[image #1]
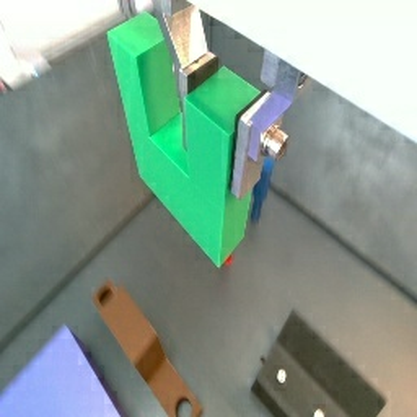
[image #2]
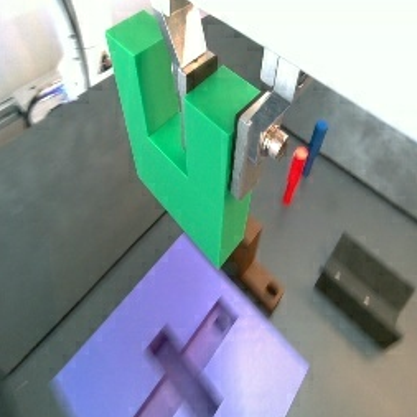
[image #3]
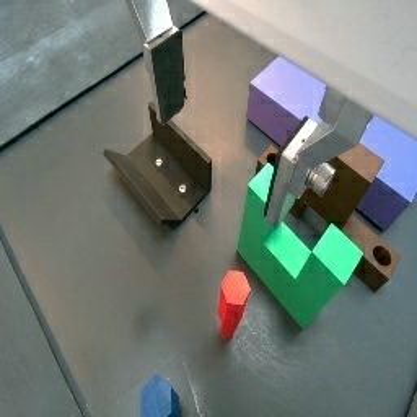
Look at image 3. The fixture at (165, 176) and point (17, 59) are 11in apart.
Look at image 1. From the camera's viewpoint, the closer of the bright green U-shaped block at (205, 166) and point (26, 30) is the bright green U-shaped block at (205, 166).
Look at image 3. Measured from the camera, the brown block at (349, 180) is 10in away.
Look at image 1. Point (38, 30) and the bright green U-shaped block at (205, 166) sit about 10in from each other.
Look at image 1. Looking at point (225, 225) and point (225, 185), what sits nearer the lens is point (225, 185).
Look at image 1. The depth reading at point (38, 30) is 11in.
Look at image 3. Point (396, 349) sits 10in from the camera.
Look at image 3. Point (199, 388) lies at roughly 10in from the camera.
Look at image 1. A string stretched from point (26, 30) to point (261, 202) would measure 13in.
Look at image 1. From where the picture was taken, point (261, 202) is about 16in away.
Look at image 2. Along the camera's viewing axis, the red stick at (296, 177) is 19in out.
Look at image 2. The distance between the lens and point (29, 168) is 14in.
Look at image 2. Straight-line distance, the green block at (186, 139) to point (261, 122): 2in.
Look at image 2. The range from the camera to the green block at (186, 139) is 6in.
